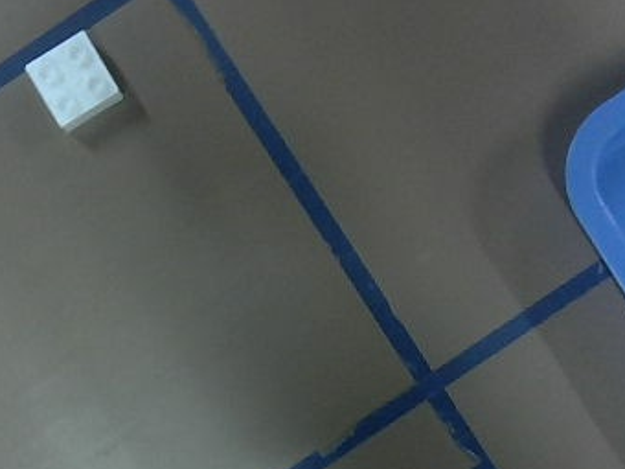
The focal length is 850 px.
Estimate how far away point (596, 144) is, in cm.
38.0
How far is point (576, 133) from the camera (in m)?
0.380
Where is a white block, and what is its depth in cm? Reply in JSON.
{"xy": [70, 76], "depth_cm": 38.3}
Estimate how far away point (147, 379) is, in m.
0.415
